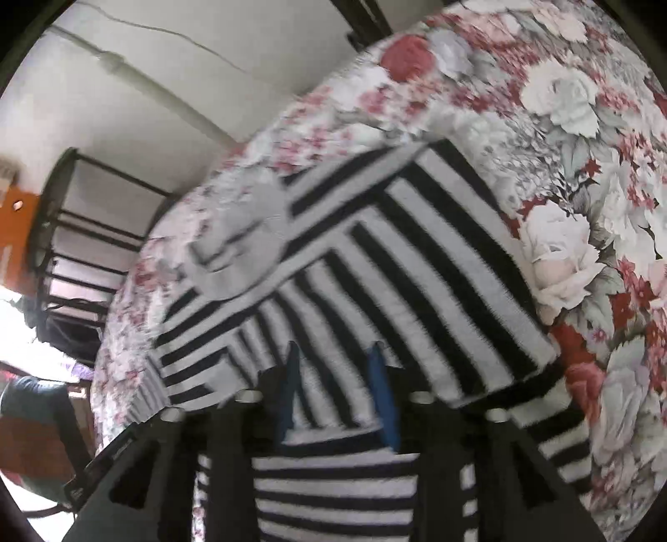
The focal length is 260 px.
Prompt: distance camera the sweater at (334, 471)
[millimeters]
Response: 160

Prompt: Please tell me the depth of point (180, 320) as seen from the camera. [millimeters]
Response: 288

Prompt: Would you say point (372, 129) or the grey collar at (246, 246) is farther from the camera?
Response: grey collar at (246, 246)

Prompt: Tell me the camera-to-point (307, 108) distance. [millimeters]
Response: 224

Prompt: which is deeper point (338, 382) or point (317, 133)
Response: point (317, 133)

